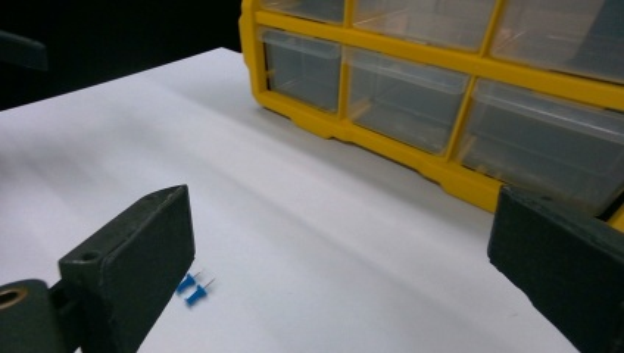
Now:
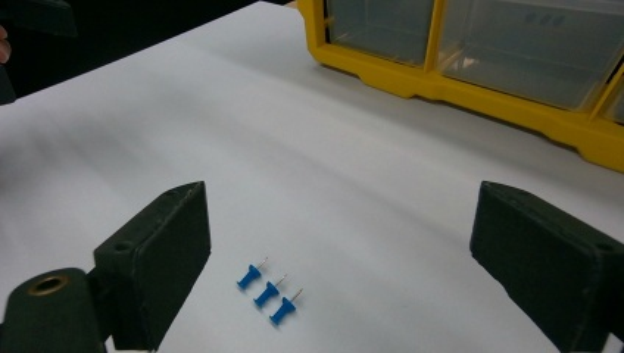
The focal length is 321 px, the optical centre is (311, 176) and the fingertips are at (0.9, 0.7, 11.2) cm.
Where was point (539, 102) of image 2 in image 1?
[415, 147]
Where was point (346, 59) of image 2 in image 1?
[281, 104]
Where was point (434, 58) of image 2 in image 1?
[345, 108]
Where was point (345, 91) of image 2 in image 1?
[279, 130]
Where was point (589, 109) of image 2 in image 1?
[444, 154]
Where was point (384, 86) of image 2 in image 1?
[310, 128]
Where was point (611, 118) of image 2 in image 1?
[459, 161]
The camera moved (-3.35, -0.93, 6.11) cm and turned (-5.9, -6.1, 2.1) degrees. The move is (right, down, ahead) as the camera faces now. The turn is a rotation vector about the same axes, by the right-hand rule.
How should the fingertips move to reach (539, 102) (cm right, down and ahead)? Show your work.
In image 1: (415, 147)
Lens distortion: small
Corrected for the turn = (415, 147) rotated by (5.9, 6.1, -2.1) degrees = (454, 107)
Disparity in x = 454 − 539 = -85 px
Pixels from centre = 454 − 311 = 143 px
Depth = (focal length × move right − pixels from centre × move ahead) ÷ disparity = (321 × (-3.35) − 143 × 6.11) ÷ (-85) = (-1075.35 − 873.73) ÷ (-85) = -1949.08 ÷ (-85) = 22.9 cm
Right of the camera ≈ 16.5 cm
Down from the camera ≈ -5.4 cm
Offset = (right, down, depth) − fingertips = (16.5, -5.4, 22.9) − (0.9, 0.7, 11.2) = (15.6, -6.1, 11.7) cm
Between the fingers? no
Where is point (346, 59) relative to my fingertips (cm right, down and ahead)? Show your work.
In image 1: (281, 104)
Lens distortion: small
Corrected for the turn = (281, 104) rotated by (5.9, 6.1, -2.1) degrees = (312, 69)
Disparity in x = 312 − 346 = -34 px
Pixels from centre = 312 − 311 = 1 px
Depth = (focal length × move right − pixels from centre × move ahead) ÷ disparity = (321 × (-3.35) − 1 × 6.11) ÷ (-34) = (-1075.35 − 6.11) ÷ (-34) = -1081.46 ÷ (-34) = 31.8 cm
Right of the camera = (x − centre x) × depth ÷ focal length = (346 − 311) × 31.8 ÷ 321 = 3.5 cm
Down from the camera = (y − centre y) × depth ÷ focal length = (59 − 176) × 31.8 ÷ 321 = -11.6 cm
Offset = (right, down, depth) − fingertips = (3.5, -11.6, 31.8) − (0.9, 0.7, 11.2) = (2.6, -12.3, 20.6) cm
Between the fingers? no
